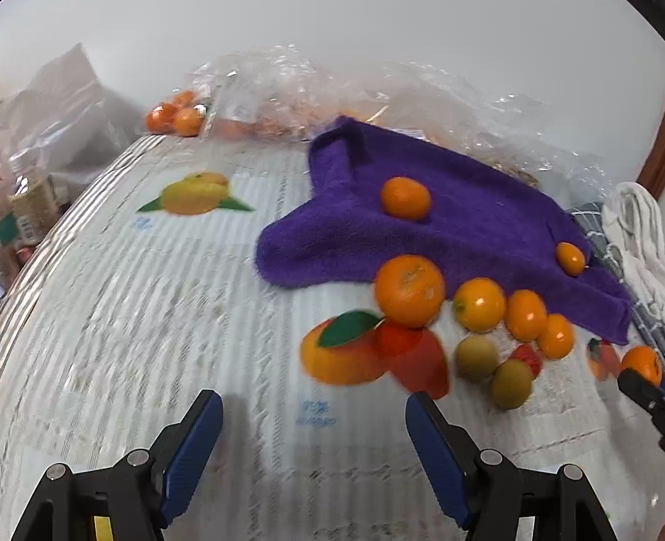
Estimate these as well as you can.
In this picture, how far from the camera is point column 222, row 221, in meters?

0.204 m

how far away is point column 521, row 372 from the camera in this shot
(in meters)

0.139 m

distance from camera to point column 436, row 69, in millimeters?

350 mm

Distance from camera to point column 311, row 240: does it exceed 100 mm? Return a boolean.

True

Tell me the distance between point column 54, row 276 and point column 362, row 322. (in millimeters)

197 mm

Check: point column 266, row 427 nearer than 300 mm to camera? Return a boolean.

True

